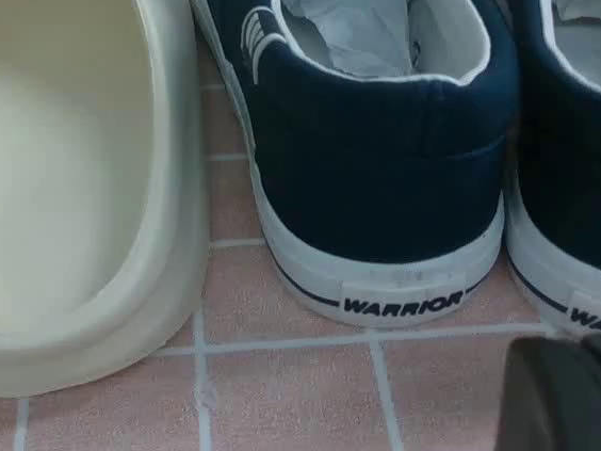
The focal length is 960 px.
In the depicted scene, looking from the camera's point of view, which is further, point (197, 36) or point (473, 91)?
point (197, 36)

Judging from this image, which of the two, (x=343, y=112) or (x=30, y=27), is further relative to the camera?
(x=30, y=27)

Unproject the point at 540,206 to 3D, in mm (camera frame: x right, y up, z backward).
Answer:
(64, 5, -272)

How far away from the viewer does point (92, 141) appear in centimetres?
30.5

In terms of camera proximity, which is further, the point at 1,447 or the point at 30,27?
the point at 30,27

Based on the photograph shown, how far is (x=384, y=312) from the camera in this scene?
27.8 centimetres

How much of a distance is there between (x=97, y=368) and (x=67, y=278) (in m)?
0.029

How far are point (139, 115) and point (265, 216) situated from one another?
0.175 ft

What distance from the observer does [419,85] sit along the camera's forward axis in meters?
0.229

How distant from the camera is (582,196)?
257 millimetres

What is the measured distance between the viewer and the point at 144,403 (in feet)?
0.867

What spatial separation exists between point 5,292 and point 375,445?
4.26 inches

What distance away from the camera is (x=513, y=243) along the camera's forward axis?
289mm

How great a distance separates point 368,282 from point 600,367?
0.163 metres

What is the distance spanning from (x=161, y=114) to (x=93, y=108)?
0.046m

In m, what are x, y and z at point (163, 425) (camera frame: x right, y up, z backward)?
(-0.037, -0.054, -0.260)

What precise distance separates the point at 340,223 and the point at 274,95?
0.038m

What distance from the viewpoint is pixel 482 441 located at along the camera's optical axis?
26.1 cm

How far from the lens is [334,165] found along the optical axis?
247 millimetres

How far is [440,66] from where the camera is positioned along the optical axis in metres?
0.276

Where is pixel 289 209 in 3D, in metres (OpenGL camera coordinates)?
(-0.003, 0.004, -0.266)
